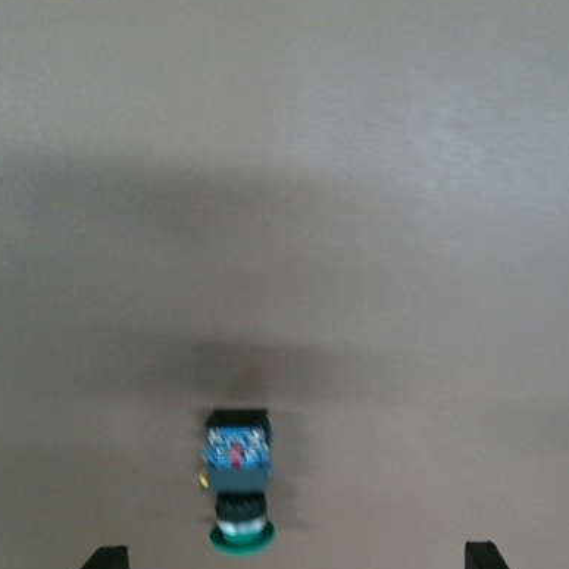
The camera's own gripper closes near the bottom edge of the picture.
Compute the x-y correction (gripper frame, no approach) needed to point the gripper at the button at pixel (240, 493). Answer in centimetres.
Left 4.0 cm / down 3.7 cm

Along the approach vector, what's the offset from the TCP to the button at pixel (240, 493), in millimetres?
Roughly 144 mm

